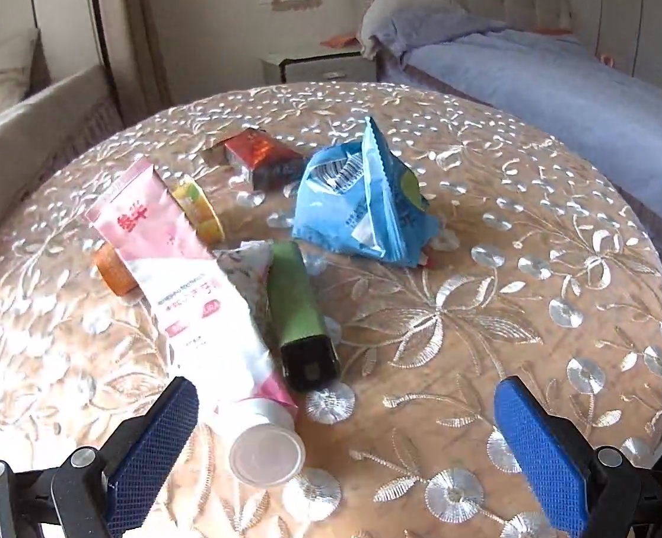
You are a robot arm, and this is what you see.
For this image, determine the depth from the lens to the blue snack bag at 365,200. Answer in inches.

7.9 in

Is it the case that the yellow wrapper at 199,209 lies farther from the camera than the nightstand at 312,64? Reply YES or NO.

NO

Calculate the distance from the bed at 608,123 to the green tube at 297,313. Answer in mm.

960 mm

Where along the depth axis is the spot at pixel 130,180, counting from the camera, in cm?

14.2 cm

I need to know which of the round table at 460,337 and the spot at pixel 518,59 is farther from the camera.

the spot at pixel 518,59

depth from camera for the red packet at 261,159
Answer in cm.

29.5 cm

